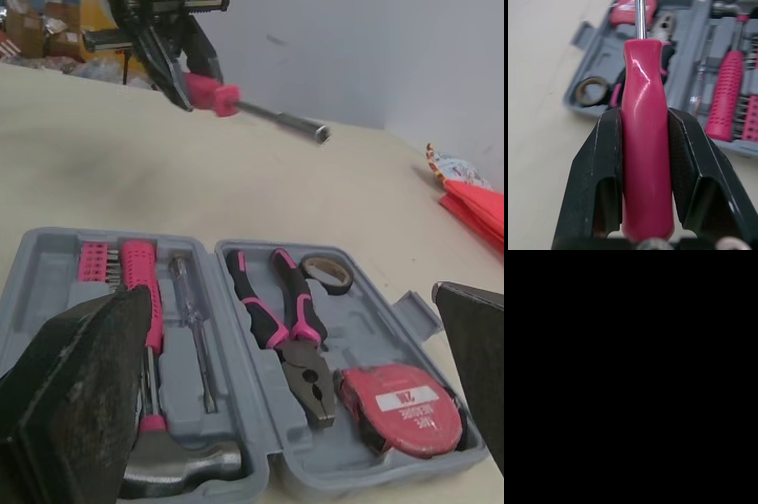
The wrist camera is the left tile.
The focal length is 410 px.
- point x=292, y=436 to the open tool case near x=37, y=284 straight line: 0.169 metres
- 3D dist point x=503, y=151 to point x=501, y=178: 0.049 metres
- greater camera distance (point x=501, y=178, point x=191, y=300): Point x=501, y=178
